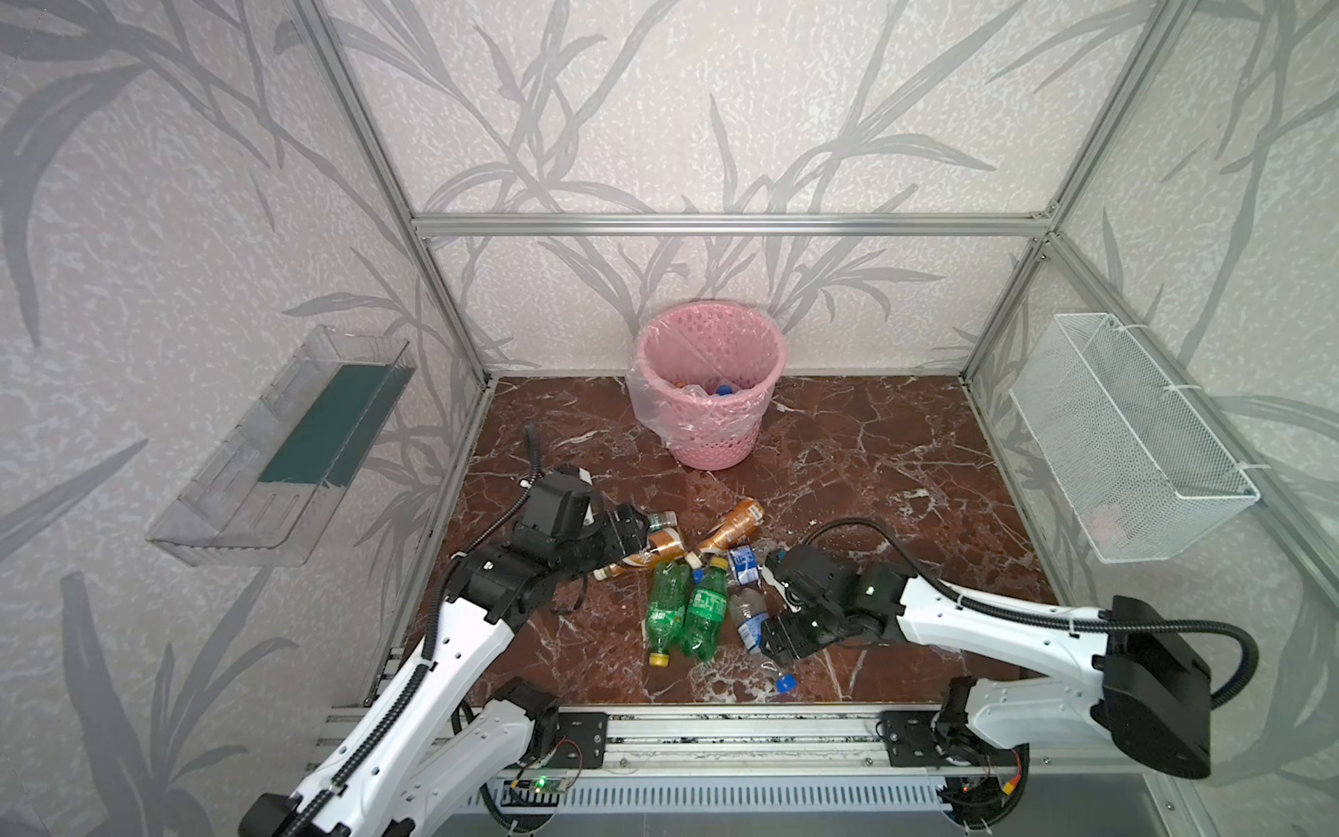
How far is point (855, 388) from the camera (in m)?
1.23
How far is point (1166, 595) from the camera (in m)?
0.76
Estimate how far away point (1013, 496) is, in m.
1.06
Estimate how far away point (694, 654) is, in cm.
79.0
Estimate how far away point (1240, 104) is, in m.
0.66
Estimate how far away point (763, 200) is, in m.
0.96
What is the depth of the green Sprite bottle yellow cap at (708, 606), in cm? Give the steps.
Physical size ≈ 16.6 cm
Edges: (698, 658), (717, 555)
Size in the image = √((717 − 698)² + (658 − 555)²) = 105 px
Focal length ≈ 510 px
Distance from the camera = focal length × physical size / size in the image = 510 × 16.6 / 105 = 80.6 cm
